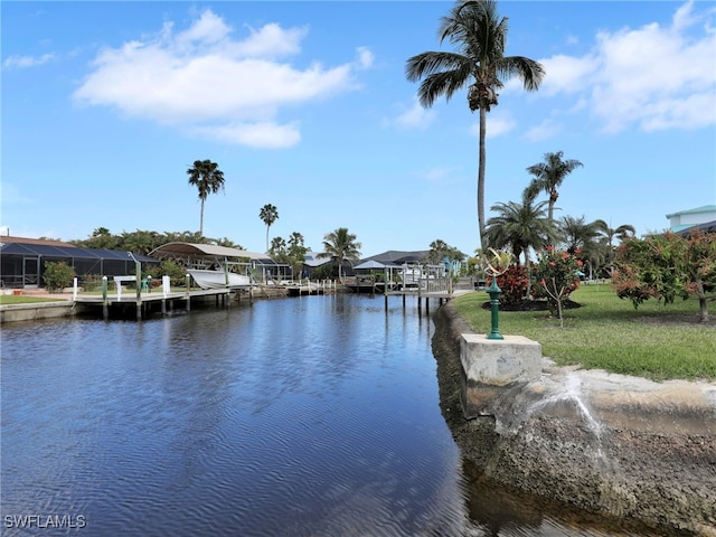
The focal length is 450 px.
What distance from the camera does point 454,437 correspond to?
662 centimetres

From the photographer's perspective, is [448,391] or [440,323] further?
[440,323]

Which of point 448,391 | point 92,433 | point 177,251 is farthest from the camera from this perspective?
point 177,251

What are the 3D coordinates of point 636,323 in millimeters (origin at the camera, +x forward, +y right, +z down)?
(10070, 6244, 1244)

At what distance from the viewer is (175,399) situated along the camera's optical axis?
8641 mm

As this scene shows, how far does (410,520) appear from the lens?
14.6 feet

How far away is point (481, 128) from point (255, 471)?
18.2 metres

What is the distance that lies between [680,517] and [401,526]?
2.58 metres

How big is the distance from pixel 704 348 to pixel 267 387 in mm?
7800

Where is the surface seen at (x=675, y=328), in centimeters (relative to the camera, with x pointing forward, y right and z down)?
(909, 643, 121)

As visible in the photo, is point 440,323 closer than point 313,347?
No

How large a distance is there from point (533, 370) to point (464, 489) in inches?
76.1

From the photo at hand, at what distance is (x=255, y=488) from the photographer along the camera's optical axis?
5.15 metres

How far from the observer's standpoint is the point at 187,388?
31.1 ft

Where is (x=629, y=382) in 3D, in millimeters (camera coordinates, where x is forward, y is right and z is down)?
(5426, 3283, 1374)

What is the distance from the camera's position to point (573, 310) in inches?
561

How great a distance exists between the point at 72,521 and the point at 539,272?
11.8 m

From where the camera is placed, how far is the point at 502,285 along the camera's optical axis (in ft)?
55.8

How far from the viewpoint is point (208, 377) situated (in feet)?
34.6

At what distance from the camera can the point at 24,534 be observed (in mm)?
4262

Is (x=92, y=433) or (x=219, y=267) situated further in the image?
(x=219, y=267)

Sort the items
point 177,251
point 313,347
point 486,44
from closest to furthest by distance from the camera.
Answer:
point 313,347 < point 486,44 < point 177,251

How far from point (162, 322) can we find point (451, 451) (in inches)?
753
